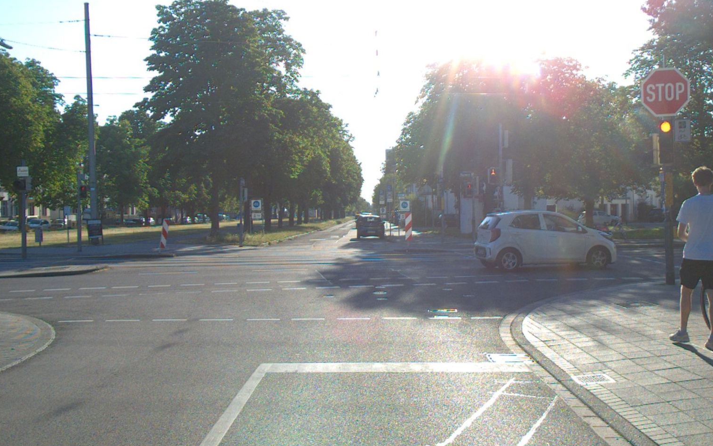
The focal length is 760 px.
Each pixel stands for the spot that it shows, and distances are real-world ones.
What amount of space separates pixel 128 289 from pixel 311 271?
4.83 m

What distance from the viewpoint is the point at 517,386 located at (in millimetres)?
7038

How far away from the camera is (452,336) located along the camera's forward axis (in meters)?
9.81

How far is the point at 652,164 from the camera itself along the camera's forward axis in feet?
125

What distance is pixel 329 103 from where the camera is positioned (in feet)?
181

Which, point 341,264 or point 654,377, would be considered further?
point 341,264

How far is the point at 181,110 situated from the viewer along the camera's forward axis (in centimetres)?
4129

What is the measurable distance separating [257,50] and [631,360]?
37.4 m

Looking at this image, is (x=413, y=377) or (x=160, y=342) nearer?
(x=413, y=377)

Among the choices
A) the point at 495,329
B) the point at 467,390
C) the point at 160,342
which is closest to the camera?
the point at 467,390

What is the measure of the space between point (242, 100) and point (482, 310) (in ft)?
108

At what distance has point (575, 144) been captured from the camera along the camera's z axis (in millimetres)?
38322

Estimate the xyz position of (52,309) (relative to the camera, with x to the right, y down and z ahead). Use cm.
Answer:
(-518, 141, 1329)

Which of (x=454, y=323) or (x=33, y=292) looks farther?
(x=33, y=292)

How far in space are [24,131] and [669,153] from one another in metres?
49.6

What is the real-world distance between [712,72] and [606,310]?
104 feet

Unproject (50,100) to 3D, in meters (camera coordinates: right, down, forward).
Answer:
(-29.40, -11.24, 74.47)

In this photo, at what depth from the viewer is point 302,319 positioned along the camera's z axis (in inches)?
451

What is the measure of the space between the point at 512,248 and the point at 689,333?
34.4 ft

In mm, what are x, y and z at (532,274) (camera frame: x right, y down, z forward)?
(4124, 1153, 17666)

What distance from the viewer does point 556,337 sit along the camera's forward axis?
9.48 metres

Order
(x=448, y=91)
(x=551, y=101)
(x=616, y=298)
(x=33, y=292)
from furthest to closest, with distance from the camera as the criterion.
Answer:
(x=448, y=91) → (x=551, y=101) → (x=33, y=292) → (x=616, y=298)

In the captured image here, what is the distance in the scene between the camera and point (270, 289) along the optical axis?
1570 cm
